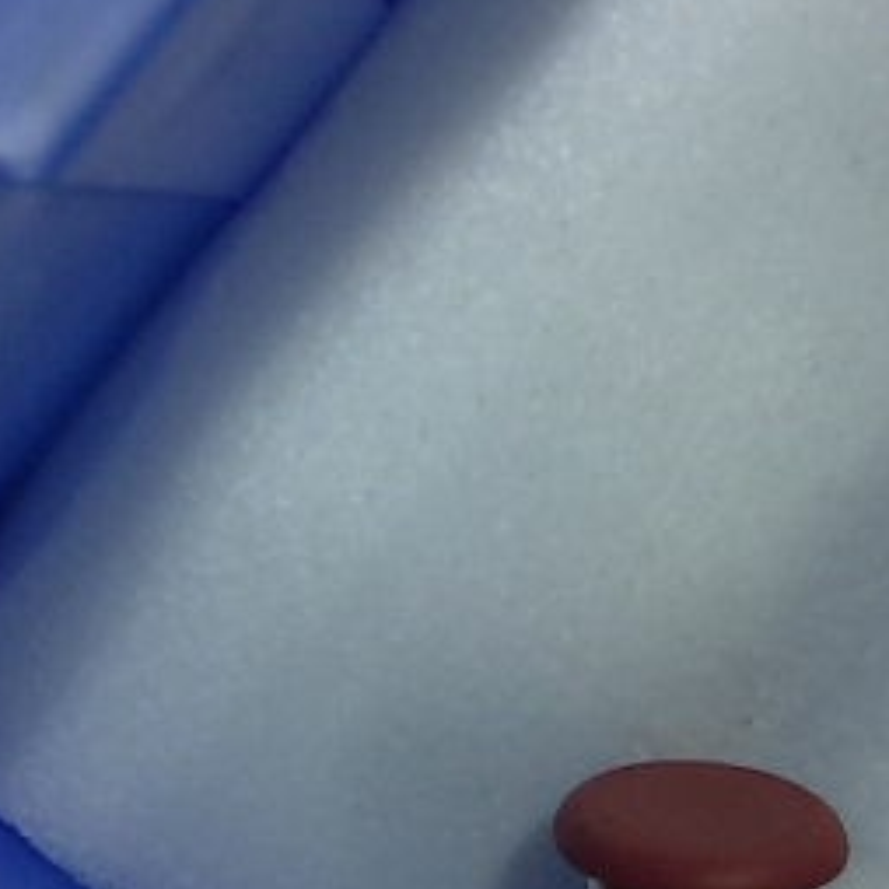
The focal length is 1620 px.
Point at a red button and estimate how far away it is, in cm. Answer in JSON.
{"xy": [694, 845], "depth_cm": 20.8}
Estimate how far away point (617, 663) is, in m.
0.232
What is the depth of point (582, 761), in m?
0.236
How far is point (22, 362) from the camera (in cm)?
17.2
